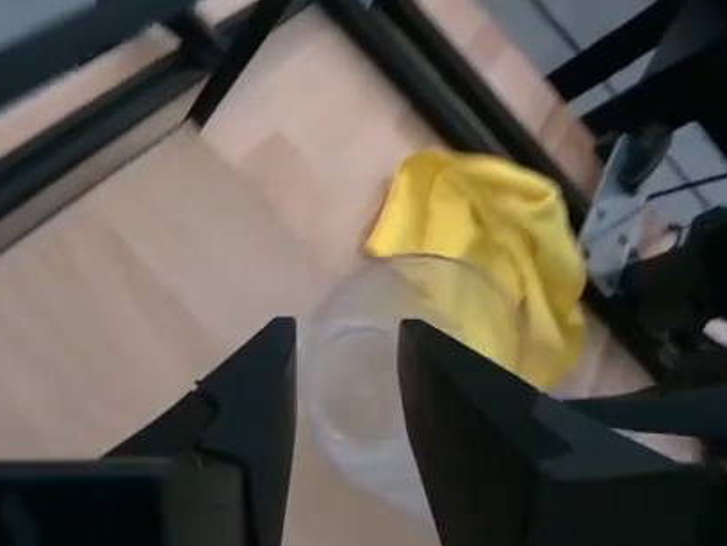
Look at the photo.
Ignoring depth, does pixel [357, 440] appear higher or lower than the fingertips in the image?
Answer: Lower
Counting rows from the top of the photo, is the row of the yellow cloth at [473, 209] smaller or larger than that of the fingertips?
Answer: Smaller
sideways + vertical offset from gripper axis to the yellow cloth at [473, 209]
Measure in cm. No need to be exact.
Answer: Right: 11 centimetres, down: 6 centimetres
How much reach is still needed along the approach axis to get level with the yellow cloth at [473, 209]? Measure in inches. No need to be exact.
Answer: Approx. 11 inches
